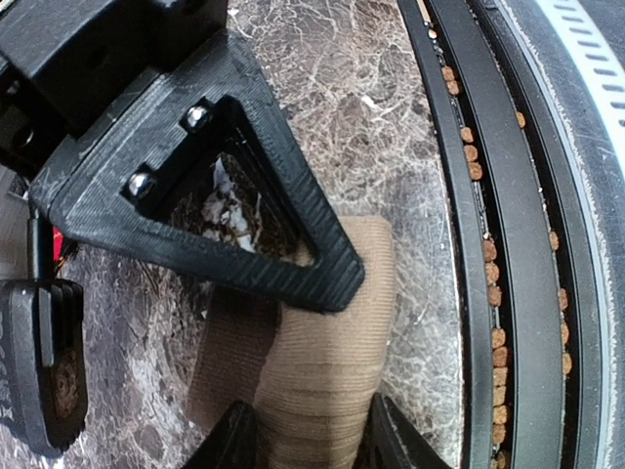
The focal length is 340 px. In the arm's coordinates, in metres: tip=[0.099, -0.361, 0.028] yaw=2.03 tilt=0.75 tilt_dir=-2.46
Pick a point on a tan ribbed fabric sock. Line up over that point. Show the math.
Tan ribbed fabric sock: at (319, 376)
Where the gripper would land: (312, 413)
Offset right in the image ~ 0.004 m
Offset up in the image ~ 0.013 m
Image right, in the arm's axes = (cos(yaw), sin(yaw)) = (cos(2.03), sin(2.03)) = (-0.443, 0.896)
Image up, in the arm's axes = (-sin(yaw), cos(yaw)) = (-0.896, -0.443)
Move = offset right * image right + offset up * image up = 0.004 * (-0.443, 0.896) + 0.013 * (-0.896, -0.443) = (-0.013, -0.002) m
Target = tip + move = (0.099, -0.361) + (-0.013, -0.002) = (0.086, -0.363) m
Distance to move = sqrt((-0.013)**2 + (-0.002)**2) = 0.013 m
Lined up to begin with (within 0.02 m)? 0.013 < 0.02, so yes
